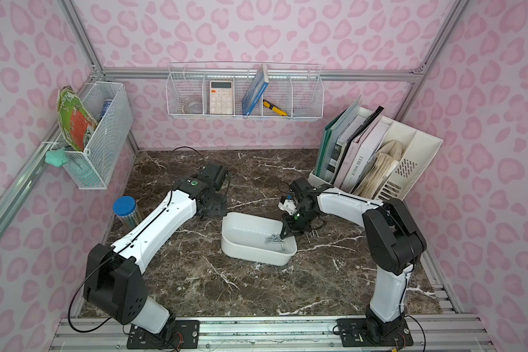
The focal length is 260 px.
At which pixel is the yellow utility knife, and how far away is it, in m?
(265, 103), 1.004 m
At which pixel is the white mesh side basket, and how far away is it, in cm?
(91, 168), 74.7 cm
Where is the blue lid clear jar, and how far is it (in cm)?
(124, 206), 79.7 cm
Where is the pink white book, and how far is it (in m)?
(363, 150), 0.879 m
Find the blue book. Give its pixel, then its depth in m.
(258, 87), 0.890 m
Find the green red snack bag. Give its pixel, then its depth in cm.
(77, 122), 77.8 cm
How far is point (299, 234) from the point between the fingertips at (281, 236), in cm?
8.5
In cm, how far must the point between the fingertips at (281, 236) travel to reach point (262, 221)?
8.9
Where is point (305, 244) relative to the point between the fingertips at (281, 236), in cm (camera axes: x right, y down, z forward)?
8.7, 2.9, 0.3
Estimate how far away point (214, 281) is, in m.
0.847
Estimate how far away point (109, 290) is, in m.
0.457
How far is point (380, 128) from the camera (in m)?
0.927
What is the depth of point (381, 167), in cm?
89.4
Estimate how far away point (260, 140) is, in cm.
125.0
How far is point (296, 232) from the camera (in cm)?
84.9
